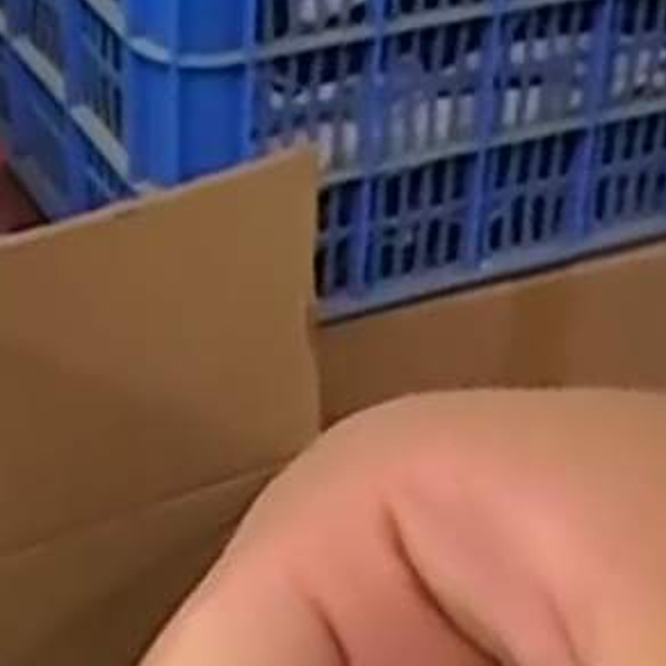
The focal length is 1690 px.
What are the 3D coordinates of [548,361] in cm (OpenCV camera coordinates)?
(13.0, 1.7, 102.1)

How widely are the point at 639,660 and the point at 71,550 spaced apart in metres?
0.688

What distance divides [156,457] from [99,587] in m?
0.068

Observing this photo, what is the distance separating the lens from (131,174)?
3.007 ft

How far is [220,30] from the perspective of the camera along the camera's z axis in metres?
0.845

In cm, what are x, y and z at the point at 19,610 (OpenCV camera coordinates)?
(-15.2, 13.4, 83.6)

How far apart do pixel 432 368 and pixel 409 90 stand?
0.167 m

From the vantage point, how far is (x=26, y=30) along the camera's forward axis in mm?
1028

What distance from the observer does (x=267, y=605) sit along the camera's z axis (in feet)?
0.603

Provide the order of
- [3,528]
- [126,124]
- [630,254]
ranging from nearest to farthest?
[3,528], [126,124], [630,254]

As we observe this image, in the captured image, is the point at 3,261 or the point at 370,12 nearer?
the point at 3,261

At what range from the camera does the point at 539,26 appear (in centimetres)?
95.0

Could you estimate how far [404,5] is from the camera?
901mm

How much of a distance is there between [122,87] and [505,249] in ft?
0.852

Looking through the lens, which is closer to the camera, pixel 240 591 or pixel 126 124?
pixel 240 591

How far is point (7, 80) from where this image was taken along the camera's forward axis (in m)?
1.085

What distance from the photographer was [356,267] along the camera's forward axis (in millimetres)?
978

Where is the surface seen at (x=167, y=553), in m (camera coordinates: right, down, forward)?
(-0.082, 0.109, 0.851)

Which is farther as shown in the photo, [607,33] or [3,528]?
[607,33]

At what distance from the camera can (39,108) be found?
1030mm

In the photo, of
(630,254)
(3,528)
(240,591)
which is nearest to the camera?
(240,591)

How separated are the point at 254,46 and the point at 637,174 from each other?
0.301 metres

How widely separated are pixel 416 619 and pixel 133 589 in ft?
2.209
